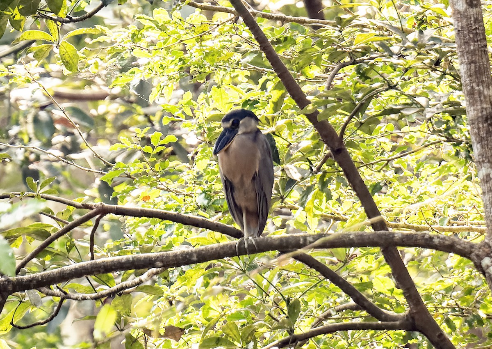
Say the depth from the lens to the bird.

approximately 2.32 metres

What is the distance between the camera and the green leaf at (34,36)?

approximately 1.76 metres

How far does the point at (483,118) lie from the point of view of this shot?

approximately 1.59 metres

